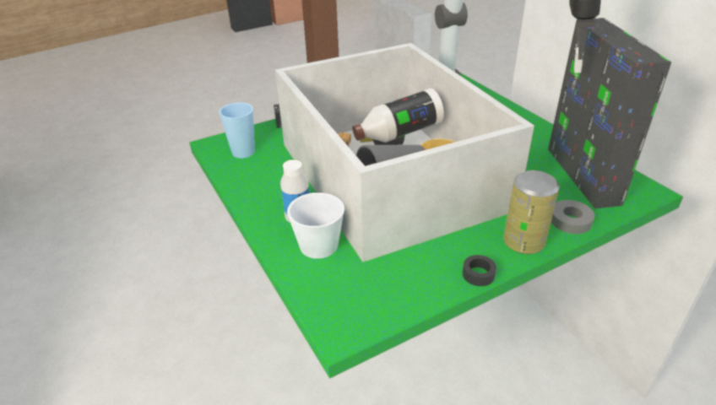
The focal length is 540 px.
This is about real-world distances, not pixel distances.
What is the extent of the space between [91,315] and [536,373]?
146.2cm

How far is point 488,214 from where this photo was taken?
926 millimetres

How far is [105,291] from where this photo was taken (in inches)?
75.83

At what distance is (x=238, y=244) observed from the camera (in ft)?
6.931

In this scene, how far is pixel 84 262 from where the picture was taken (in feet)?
6.722

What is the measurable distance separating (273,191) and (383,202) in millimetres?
289

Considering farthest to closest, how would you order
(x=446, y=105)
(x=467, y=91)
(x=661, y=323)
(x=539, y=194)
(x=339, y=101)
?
(x=661, y=323) → (x=339, y=101) → (x=446, y=105) → (x=467, y=91) → (x=539, y=194)

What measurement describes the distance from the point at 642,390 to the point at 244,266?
1.352 meters

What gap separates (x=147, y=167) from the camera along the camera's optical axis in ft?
8.434

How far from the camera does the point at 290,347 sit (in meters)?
1.712

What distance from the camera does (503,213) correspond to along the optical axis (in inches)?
37.03

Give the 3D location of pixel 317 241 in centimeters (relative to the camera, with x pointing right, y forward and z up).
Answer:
(-6.3, 83.7, -6.1)

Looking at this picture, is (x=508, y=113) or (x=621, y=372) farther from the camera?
(x=621, y=372)

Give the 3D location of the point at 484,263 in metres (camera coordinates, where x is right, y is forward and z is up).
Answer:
(0.194, 0.833, -0.094)

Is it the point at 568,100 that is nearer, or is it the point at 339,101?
the point at 568,100

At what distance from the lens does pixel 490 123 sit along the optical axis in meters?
0.938

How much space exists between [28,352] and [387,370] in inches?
44.93
